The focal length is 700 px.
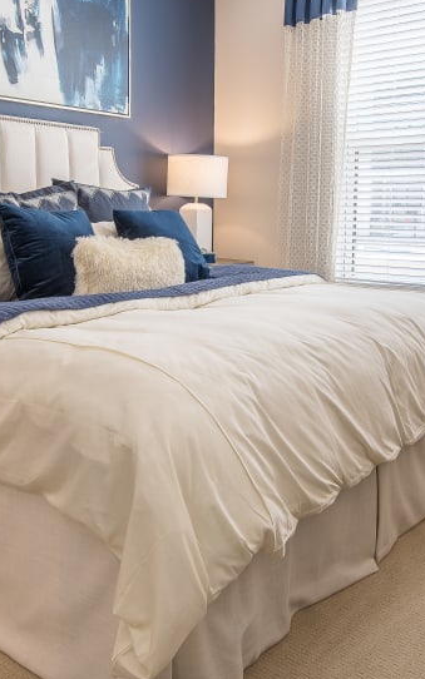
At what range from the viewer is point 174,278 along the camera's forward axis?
2.64 meters

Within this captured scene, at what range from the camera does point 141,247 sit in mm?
2605

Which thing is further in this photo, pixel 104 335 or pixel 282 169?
pixel 282 169

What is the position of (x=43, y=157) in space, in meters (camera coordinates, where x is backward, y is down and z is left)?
(-3.53, -0.94, 0.88)

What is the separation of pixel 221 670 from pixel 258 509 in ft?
1.30

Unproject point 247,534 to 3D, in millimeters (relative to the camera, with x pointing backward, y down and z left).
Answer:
(-1385, 375, -67)

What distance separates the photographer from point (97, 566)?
150 cm

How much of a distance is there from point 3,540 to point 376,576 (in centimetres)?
109

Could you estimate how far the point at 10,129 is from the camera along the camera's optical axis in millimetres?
3370

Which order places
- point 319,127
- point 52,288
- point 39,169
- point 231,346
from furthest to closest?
point 319,127, point 39,169, point 52,288, point 231,346

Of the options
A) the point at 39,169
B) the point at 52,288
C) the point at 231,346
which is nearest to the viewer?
the point at 231,346

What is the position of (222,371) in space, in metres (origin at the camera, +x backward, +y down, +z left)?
(-1.60, 0.07, -0.02)

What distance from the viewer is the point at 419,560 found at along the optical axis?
223cm

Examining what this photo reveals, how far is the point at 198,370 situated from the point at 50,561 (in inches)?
21.8

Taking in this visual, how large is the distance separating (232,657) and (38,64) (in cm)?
307

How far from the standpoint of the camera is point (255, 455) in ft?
4.92

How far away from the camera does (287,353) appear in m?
1.80

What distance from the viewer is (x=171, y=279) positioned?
8.61ft

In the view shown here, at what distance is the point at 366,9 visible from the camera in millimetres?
4031

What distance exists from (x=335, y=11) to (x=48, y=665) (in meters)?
3.77

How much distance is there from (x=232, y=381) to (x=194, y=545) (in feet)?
1.32

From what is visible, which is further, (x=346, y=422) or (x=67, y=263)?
(x=67, y=263)

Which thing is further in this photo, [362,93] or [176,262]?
[362,93]
